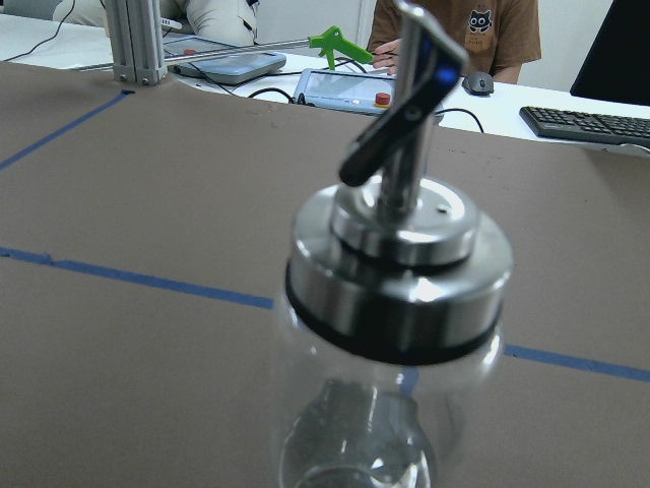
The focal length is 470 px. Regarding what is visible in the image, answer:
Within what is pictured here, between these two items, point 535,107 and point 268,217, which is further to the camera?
point 535,107

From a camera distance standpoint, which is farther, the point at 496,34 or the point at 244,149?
the point at 496,34

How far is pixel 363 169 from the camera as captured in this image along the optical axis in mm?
98

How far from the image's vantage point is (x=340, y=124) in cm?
61.4

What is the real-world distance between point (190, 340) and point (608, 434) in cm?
24.9

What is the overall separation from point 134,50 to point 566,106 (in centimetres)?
96.2

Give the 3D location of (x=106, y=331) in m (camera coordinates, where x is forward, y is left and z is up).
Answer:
(0.291, 0.136, -0.055)

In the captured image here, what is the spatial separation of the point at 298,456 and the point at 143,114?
545 mm

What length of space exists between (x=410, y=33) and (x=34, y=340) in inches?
11.38

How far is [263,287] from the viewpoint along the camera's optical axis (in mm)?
338

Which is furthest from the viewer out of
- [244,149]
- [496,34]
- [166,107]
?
[496,34]

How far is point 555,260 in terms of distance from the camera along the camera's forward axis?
1.314 ft

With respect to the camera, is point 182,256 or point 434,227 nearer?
point 434,227

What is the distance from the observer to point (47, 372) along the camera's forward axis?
262mm

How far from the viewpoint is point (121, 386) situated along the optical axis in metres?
0.259

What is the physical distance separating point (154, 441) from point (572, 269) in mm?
339

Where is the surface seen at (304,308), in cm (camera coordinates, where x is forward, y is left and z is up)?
(10.2, 0.5, -1.4)

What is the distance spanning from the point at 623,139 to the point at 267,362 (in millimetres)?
939

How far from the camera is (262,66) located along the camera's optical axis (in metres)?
1.067

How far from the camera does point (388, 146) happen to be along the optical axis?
94 mm

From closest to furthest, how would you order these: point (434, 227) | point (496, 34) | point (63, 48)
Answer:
point (434, 227) < point (63, 48) < point (496, 34)

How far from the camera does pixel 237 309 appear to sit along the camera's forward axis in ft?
1.040

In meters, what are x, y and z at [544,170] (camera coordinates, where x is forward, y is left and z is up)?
(0.552, -0.257, 0.085)
